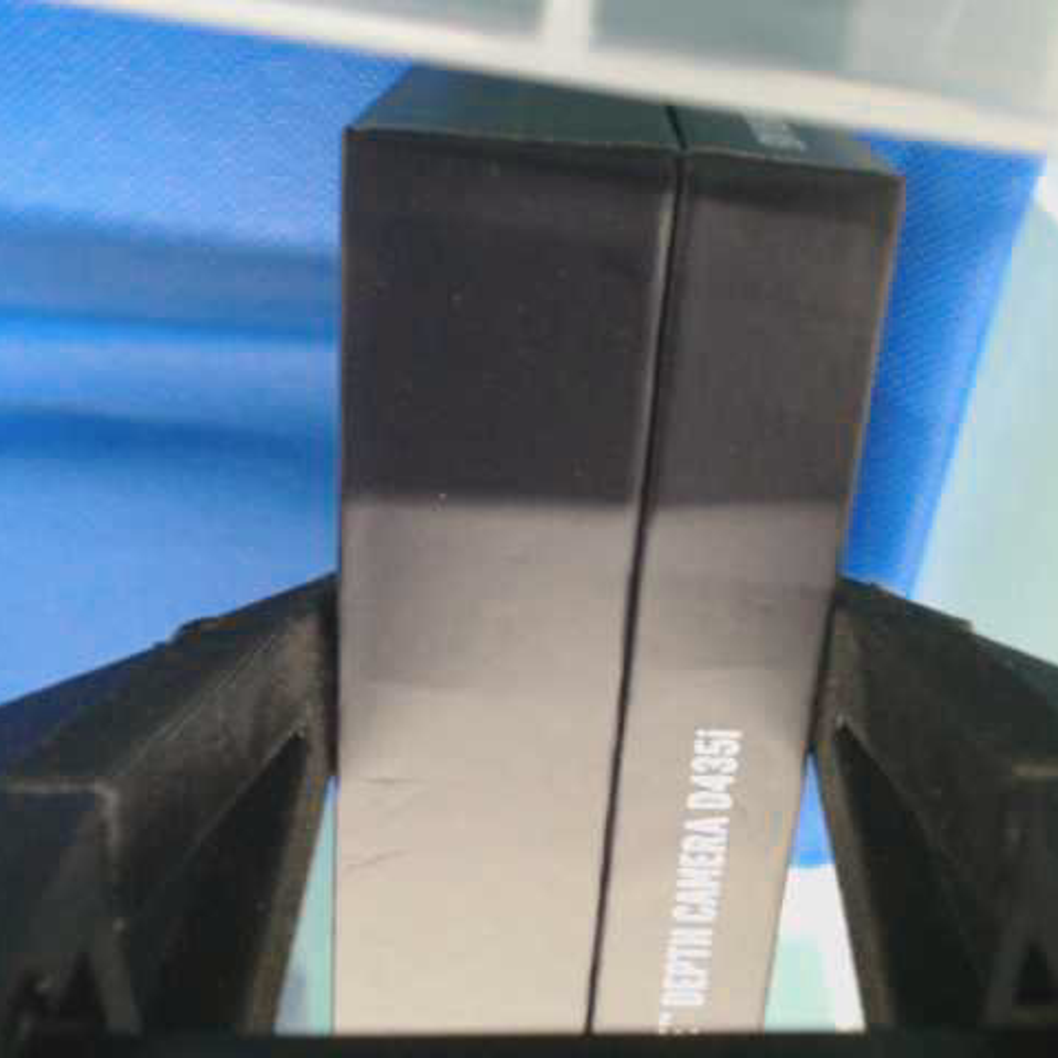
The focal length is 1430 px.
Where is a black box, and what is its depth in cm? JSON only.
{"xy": [508, 208], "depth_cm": 12.0}
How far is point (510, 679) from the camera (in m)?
0.145
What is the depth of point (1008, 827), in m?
0.098
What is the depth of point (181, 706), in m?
0.113
